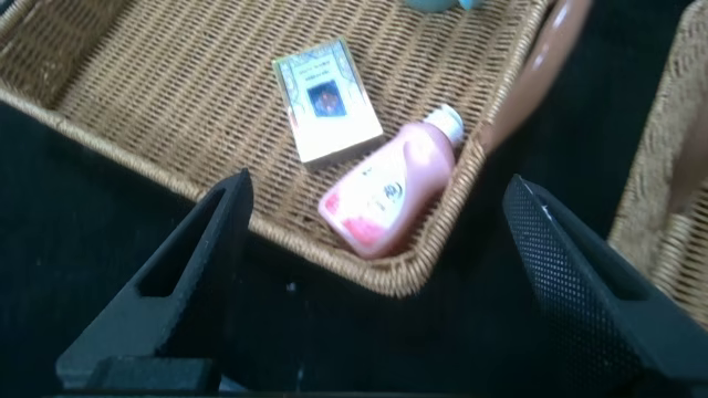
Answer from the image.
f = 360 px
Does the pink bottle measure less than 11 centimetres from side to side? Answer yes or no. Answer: yes
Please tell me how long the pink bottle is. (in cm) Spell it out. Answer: ten centimetres
